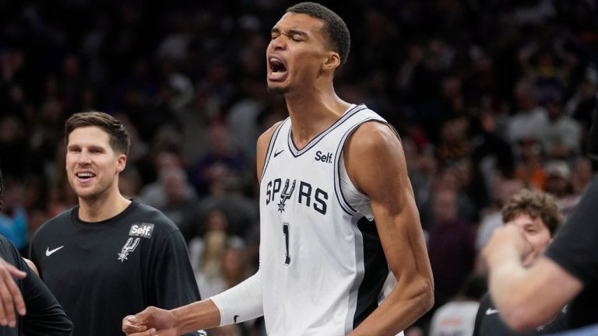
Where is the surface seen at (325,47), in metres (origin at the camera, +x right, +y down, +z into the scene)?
(0.13, -0.57, 9.88)

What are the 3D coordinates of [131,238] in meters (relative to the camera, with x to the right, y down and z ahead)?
(-0.93, 0.39, 11.56)

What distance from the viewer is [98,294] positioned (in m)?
11.3

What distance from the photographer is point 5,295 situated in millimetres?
7703

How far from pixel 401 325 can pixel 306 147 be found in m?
1.24

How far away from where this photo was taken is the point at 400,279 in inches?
351

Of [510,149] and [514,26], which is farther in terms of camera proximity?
[514,26]

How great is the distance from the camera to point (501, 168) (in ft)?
76.9

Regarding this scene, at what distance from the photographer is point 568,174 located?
71.3 ft

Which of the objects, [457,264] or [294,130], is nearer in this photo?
[294,130]

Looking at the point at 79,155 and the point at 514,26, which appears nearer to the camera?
the point at 79,155

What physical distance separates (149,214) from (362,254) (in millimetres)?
2715

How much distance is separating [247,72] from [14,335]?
2006cm

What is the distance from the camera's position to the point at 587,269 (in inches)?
231

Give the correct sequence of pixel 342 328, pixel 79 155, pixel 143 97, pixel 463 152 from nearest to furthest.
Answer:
pixel 342 328, pixel 79 155, pixel 463 152, pixel 143 97

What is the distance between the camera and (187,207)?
906 inches

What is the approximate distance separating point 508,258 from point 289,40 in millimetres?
3759

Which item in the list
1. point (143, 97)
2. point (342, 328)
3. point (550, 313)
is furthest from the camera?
point (143, 97)

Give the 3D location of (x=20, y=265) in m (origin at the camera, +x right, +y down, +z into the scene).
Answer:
(-1.29, 0.45, 9.63)

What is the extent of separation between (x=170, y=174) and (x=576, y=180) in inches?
180

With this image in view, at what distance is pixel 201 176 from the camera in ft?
83.8

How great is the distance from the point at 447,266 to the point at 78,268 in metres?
9.72

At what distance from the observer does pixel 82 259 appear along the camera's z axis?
11516 millimetres
